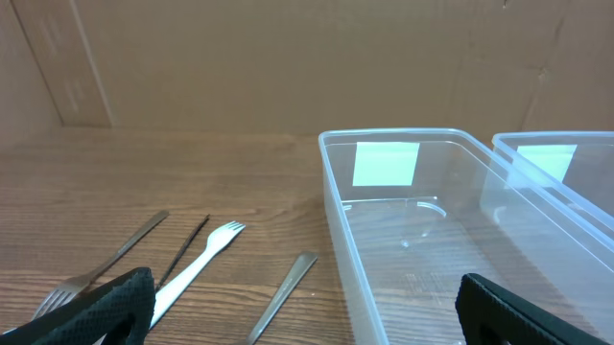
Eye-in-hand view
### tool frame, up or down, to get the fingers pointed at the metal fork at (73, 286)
down

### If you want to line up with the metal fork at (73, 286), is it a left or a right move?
left

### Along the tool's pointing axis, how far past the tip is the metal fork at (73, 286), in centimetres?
13.6 cm

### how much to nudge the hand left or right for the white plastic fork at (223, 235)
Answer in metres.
left 0.096 m

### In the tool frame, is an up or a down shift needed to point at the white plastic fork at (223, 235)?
down

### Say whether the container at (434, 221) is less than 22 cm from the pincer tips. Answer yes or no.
no

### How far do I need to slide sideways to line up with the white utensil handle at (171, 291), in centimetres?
left 12.7 cm

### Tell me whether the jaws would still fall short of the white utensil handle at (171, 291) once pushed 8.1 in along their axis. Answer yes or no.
no

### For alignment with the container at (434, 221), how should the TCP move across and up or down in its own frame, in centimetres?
right 15.7 cm, down 15.3 cm

